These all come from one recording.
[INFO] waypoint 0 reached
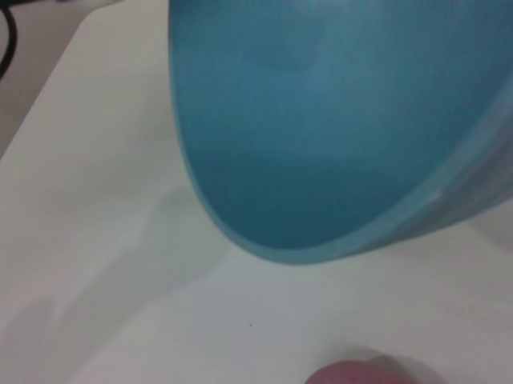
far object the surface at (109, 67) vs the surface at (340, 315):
the surface at (109, 67)
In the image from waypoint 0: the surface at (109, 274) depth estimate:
15.2 inches
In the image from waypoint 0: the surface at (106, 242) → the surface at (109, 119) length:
6.5 inches
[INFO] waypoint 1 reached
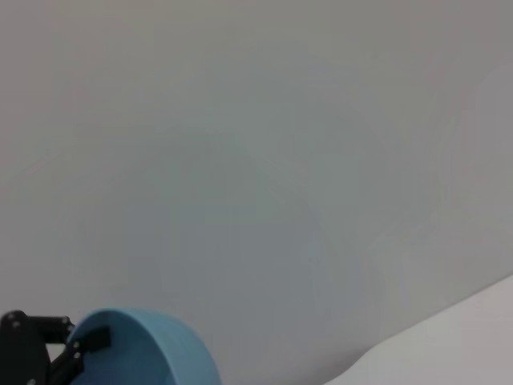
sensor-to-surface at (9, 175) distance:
21.9 inches
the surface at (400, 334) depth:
21.7 inches
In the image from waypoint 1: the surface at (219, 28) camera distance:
18.8 inches
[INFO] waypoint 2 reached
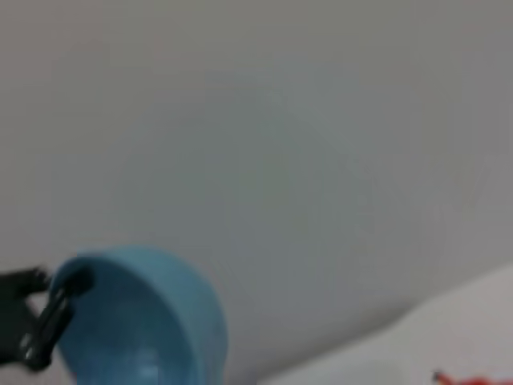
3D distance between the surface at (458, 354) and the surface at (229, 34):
13.9 inches
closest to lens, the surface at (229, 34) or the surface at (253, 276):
the surface at (229, 34)
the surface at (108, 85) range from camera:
19.7 inches
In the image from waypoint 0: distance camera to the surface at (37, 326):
16.4 inches
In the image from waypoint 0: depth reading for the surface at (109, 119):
20.4 inches
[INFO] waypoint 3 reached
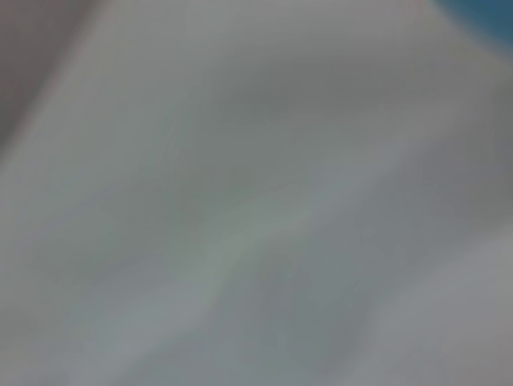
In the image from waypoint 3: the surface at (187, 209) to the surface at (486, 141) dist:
6.8 inches
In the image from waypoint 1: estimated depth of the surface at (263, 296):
22.1 inches
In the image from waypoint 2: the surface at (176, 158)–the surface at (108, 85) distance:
3.9 inches
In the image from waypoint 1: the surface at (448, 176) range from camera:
19.5 inches
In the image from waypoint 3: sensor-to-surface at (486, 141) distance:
12.4 inches
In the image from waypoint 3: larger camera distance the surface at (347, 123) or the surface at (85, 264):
the surface at (85, 264)
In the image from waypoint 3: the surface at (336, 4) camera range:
17.7 inches
